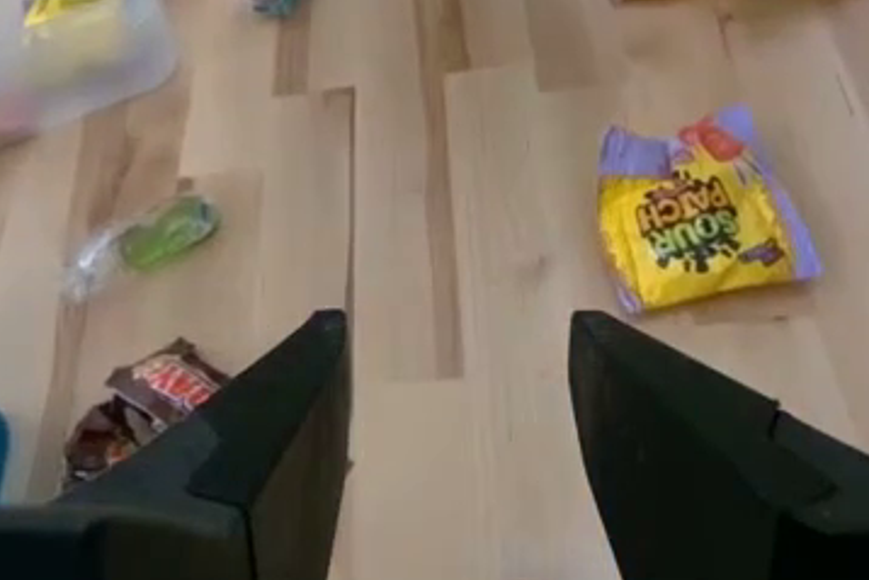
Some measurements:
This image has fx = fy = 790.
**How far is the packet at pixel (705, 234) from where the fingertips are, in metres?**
0.215 m

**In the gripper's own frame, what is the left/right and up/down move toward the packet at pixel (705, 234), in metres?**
right by 0.107 m / down by 0.055 m

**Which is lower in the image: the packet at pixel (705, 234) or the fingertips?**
the fingertips

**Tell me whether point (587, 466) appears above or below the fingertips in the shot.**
below

